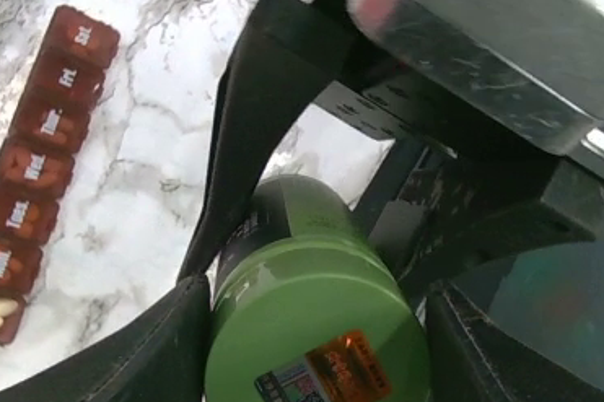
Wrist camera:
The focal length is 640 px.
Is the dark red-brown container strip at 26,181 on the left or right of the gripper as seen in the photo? left
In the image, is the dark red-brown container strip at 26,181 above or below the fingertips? above
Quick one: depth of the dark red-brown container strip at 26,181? 0.358 meters
